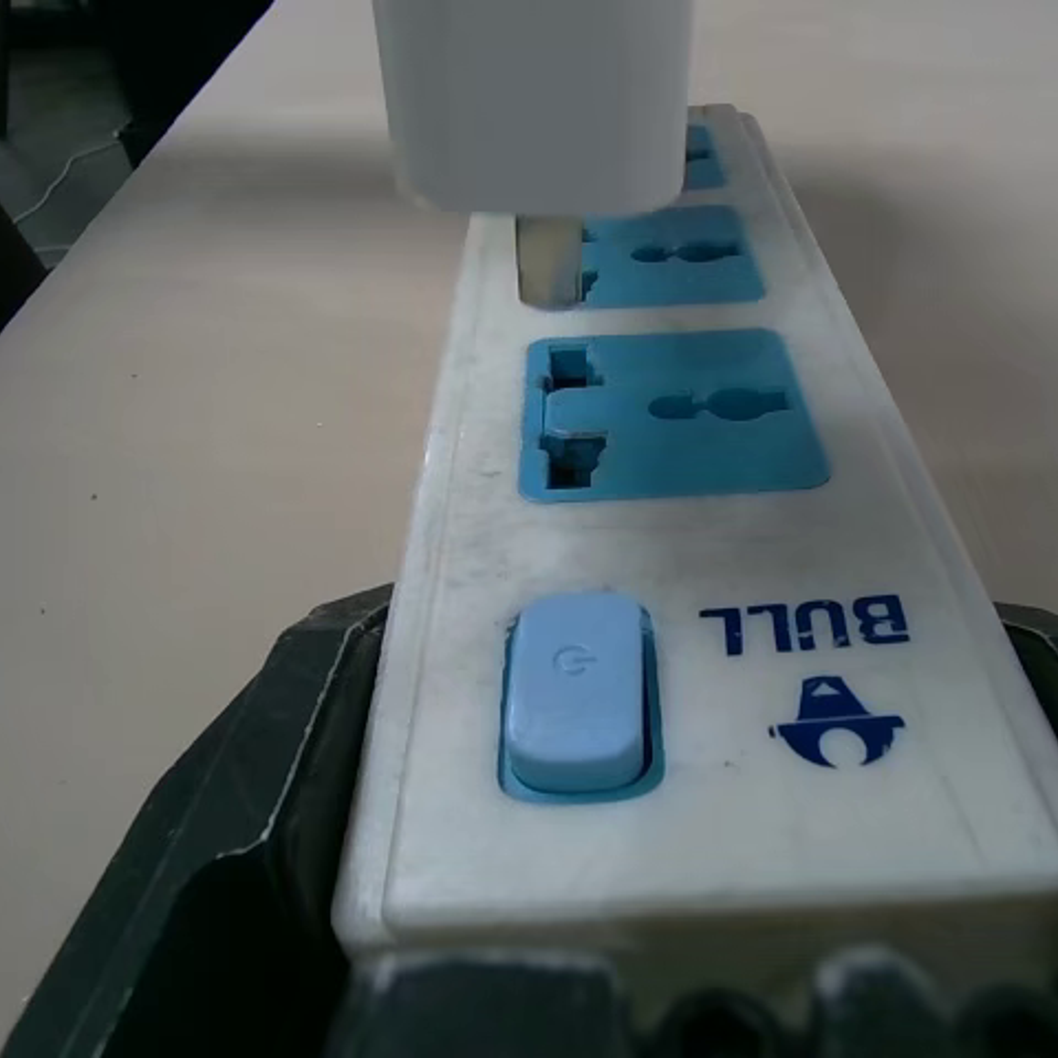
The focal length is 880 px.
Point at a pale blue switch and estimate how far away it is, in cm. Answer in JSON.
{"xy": [576, 715], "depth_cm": 6.5}
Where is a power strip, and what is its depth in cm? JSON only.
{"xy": [849, 776], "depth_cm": 6.3}
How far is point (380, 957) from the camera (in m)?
0.058
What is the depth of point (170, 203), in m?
0.251
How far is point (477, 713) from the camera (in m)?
0.068
